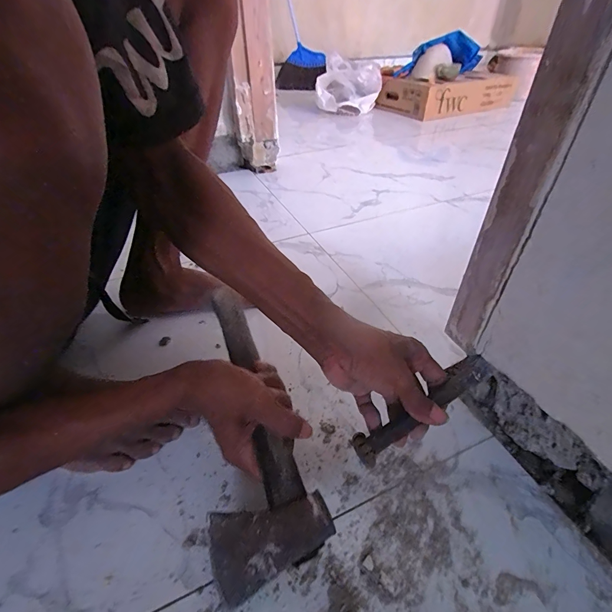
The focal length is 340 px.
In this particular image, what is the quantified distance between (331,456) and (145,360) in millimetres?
280

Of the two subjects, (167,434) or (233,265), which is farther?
(167,434)

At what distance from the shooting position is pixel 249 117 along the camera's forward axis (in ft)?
2.896

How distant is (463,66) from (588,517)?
5.845 ft

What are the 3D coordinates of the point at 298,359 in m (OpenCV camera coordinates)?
(-0.010, 0.073, 0.459)

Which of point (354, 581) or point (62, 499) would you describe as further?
point (62, 499)

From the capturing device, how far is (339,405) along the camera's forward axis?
40.9 centimetres

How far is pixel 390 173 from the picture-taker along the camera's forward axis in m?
0.967

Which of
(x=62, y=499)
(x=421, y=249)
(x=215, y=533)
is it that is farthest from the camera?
(x=421, y=249)

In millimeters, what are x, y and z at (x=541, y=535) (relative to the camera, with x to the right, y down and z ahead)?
(210, 205, 301)

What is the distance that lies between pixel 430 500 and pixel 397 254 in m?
0.452

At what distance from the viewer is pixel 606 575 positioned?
27.9 cm

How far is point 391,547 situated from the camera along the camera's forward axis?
0.298 m

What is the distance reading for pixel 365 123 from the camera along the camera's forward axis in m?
1.541

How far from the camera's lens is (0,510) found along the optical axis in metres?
0.320

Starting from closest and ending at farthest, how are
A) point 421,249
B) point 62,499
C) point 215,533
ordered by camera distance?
1. point 215,533
2. point 62,499
3. point 421,249

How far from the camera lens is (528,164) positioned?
24.2cm

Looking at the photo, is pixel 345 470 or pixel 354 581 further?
pixel 345 470

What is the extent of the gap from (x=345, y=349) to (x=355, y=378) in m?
0.027

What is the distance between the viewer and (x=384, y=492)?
0.332 meters

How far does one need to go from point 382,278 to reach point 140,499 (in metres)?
0.469

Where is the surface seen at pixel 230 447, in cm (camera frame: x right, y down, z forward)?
(-6.8, 12.9, 30.7)

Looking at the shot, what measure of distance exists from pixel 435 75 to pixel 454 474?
5.668 ft
